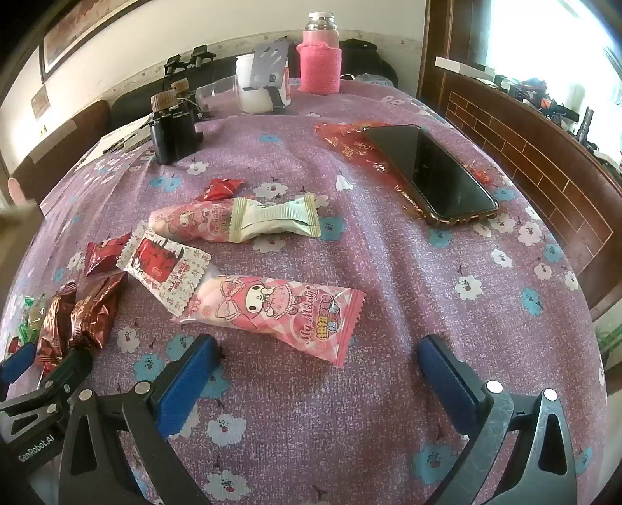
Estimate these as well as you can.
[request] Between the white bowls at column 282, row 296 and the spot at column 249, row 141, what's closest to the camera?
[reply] no white bowls in this image
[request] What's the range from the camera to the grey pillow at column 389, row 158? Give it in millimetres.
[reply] grey pillow not found
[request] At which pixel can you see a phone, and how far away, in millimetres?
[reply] column 432, row 175, 182 mm
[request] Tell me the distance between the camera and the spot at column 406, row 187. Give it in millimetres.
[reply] 179
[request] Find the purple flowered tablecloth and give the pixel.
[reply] column 388, row 388
